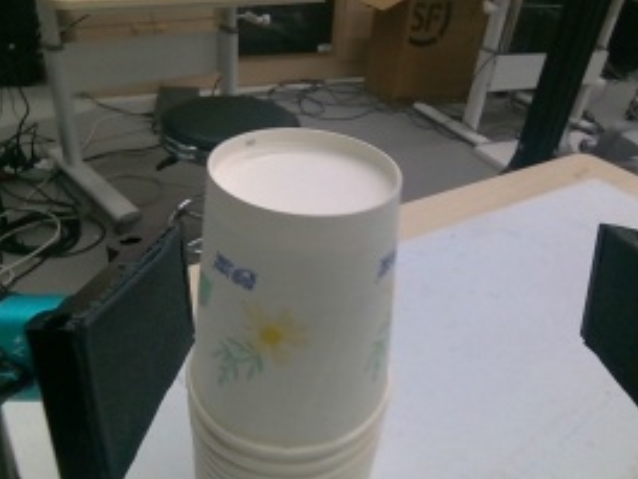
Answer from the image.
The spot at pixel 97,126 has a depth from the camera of 2126 millimeters.
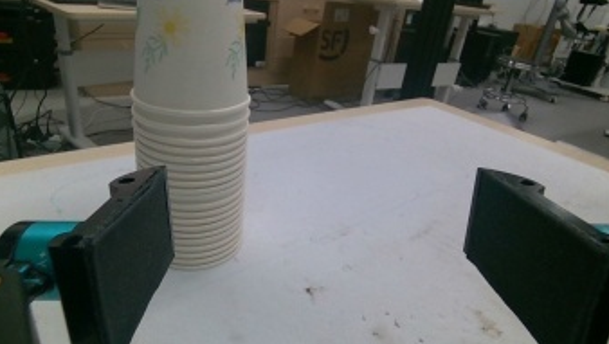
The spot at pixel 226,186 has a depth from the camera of 250 millimeters.
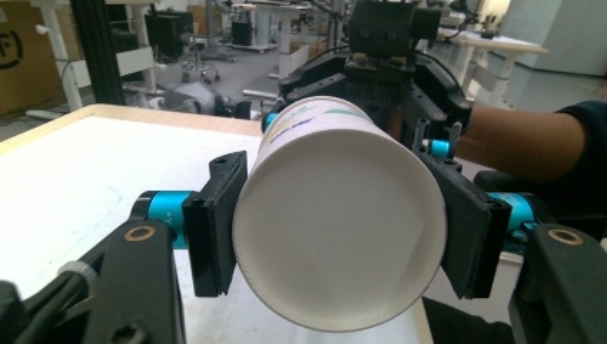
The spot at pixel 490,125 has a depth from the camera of 310 millimeters.
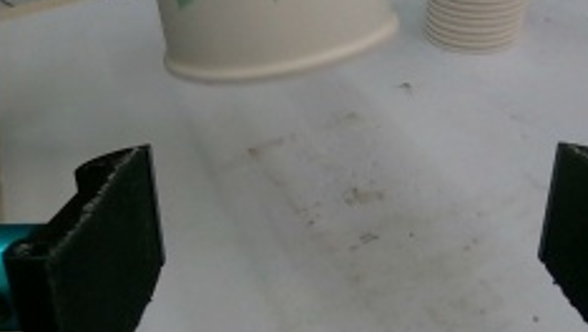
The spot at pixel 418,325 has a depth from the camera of 223 millimeters.
